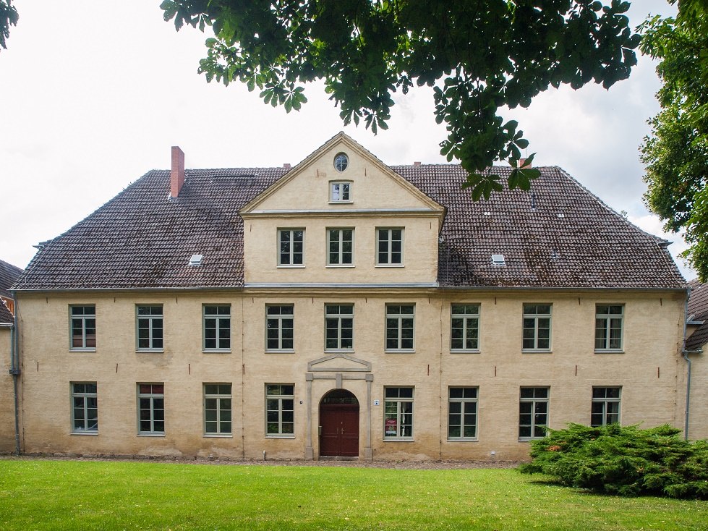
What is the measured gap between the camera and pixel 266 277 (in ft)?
68.7

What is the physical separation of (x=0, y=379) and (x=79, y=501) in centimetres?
1313

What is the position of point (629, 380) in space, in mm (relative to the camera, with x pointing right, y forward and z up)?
(9788, 20428, -4098)

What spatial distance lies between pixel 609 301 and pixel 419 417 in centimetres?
800

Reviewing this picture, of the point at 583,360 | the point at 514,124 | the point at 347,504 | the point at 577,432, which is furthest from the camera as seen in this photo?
the point at 583,360

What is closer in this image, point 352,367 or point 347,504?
point 347,504

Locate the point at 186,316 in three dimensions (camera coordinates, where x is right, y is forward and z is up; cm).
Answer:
(-621, 2126, -189)

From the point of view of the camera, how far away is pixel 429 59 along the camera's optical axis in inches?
297

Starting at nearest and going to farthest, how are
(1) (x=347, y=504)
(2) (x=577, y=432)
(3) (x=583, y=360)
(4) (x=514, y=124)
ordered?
1. (4) (x=514, y=124)
2. (1) (x=347, y=504)
3. (2) (x=577, y=432)
4. (3) (x=583, y=360)

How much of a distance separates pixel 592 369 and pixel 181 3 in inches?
726

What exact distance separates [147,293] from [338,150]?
348 inches

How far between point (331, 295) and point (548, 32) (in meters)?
14.9

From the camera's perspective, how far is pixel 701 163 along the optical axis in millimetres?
18788

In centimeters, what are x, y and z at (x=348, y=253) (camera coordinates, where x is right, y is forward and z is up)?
(-21, 2097, 44)

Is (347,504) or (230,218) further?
(230,218)

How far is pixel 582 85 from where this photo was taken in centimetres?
701

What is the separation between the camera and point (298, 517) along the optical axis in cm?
981

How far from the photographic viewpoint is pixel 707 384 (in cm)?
2018

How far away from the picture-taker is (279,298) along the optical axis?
827 inches

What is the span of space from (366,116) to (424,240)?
12636 millimetres

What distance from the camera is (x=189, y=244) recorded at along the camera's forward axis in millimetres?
22559

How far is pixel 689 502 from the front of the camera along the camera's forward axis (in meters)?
11.8

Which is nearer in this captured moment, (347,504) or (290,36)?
(290,36)
